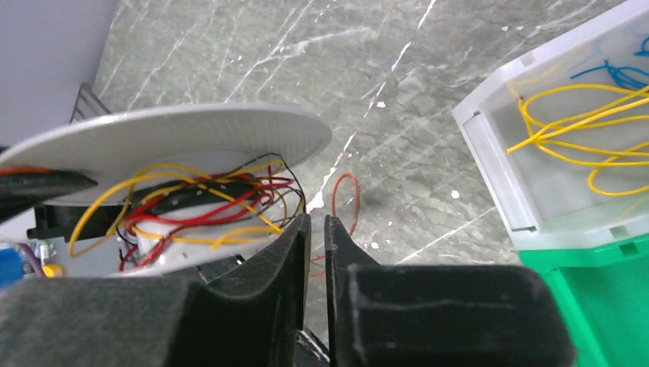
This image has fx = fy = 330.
distance from camera to the point at (615, 318) (centimetres): 24.3
farther from viewpoint the point at (405, 217) vs the point at (298, 132): point at (405, 217)
far object the spool at (191, 138) vs the point at (288, 202): point at (288, 202)
spatial distance the spool at (191, 138) to the point at (298, 132) (centimetres): 5.8
